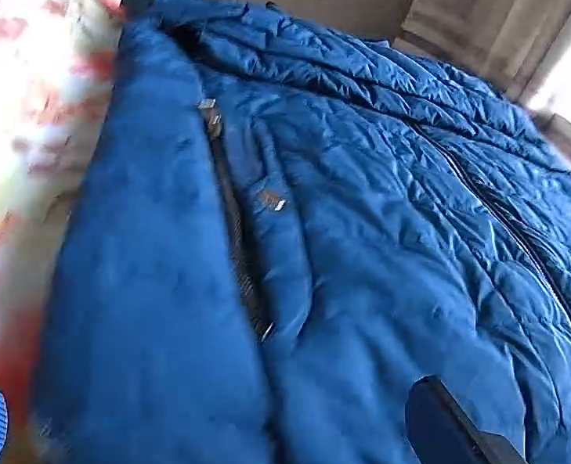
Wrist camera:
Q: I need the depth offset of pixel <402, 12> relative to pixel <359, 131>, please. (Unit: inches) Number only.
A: 42.6
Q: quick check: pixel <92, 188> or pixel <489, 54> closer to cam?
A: pixel <92, 188>
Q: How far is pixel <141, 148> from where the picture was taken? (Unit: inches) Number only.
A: 8.7
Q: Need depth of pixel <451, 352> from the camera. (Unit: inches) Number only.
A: 7.1
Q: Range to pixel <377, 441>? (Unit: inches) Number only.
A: 5.6
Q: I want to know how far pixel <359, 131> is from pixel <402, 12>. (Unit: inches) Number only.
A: 51.1
